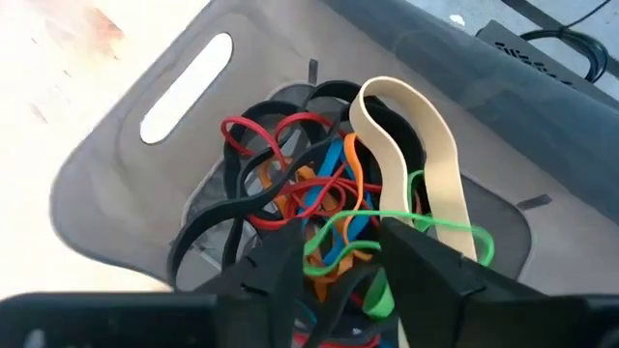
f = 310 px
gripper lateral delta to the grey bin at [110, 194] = 9 cm left.
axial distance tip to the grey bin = 1 cm.
